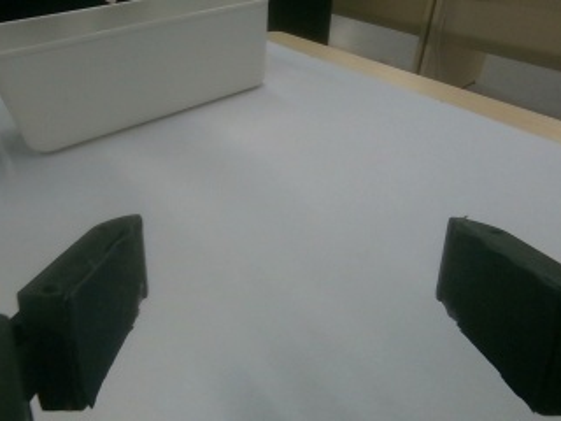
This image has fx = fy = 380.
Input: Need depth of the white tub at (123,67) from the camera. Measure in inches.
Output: 13.3 in
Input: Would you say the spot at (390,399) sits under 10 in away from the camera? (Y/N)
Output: Y
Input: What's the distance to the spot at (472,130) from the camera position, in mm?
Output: 373 mm
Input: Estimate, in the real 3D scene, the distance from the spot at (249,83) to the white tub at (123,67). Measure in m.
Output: 0.148 m
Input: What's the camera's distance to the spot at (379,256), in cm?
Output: 25.0 cm
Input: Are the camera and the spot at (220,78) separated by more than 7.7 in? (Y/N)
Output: Y
